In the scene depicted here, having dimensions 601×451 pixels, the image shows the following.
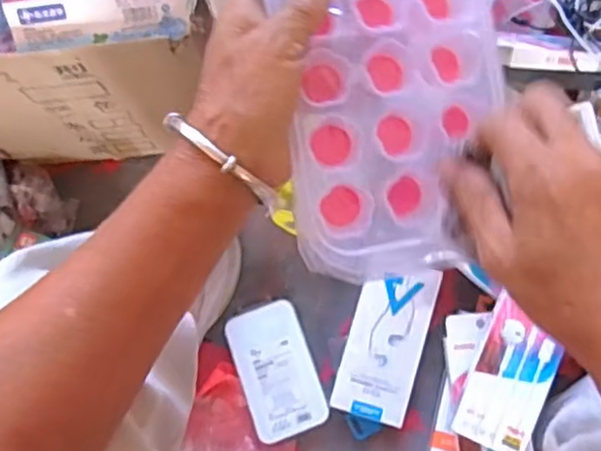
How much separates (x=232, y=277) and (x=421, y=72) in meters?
0.481

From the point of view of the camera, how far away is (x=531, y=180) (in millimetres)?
270

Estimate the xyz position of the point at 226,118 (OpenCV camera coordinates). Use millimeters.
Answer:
(-32, -48, 297)

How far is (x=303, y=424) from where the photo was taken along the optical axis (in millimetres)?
745

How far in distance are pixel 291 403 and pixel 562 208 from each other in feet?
1.748

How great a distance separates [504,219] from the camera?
294mm

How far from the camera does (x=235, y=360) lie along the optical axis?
75.7cm

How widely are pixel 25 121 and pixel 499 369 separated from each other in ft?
1.783

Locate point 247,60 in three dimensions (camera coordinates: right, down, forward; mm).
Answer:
(-23, -75, 298)

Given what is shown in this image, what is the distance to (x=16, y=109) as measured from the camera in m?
0.670

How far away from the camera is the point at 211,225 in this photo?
313 mm

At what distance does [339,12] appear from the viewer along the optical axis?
327 millimetres

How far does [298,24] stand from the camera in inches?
12.13

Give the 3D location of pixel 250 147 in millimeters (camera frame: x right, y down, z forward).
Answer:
(-22, -36, 304)

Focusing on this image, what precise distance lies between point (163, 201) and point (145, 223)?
0.040ft

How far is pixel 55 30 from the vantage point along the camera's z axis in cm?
57.1
